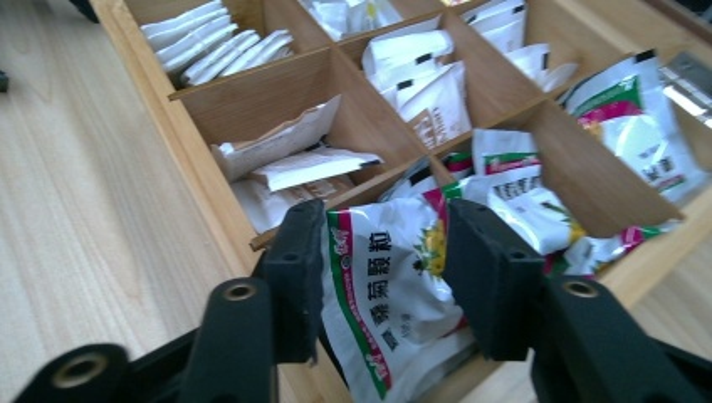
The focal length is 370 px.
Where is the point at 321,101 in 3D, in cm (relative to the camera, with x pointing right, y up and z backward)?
(-1.7, 4.9, -17.9)

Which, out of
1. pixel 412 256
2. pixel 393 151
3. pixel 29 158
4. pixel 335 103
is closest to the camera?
pixel 412 256

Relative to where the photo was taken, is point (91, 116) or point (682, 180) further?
point (91, 116)

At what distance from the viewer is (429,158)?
0.134 metres

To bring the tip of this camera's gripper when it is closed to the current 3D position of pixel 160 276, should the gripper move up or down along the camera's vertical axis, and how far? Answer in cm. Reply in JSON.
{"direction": "down", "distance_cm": 3.0}

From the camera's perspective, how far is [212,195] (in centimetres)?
11.9

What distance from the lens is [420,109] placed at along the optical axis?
17.0 cm

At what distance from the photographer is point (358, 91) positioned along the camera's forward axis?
15.7 cm

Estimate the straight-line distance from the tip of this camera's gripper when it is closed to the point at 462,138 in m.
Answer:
0.052

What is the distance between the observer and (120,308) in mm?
167

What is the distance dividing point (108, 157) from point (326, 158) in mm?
133

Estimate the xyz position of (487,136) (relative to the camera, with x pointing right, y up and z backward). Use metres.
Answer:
(0.049, 0.024, -0.135)

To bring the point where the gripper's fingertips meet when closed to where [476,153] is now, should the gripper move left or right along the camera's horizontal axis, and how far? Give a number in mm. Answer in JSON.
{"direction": "right", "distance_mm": 33}

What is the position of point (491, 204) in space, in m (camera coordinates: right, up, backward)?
(0.050, -0.001, -0.136)

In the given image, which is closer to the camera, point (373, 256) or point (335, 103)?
point (373, 256)

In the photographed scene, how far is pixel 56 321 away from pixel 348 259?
14.9 centimetres

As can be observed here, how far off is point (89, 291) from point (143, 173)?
66 mm

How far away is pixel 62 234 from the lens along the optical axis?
0.591 feet

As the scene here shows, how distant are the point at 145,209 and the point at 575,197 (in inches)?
8.42

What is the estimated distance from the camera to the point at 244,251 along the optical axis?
0.364 ft

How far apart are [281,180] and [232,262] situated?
0.145 ft

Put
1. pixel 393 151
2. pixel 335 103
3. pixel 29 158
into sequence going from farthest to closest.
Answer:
1. pixel 29 158
2. pixel 335 103
3. pixel 393 151

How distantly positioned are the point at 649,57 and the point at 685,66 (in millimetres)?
21

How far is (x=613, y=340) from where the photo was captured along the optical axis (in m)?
0.053

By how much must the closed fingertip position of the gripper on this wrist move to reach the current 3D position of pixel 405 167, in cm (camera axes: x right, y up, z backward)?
(0.9, 1.9, -1.7)

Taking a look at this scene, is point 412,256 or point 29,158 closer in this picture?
point 412,256

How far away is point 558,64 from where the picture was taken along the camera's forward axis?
21.9 centimetres
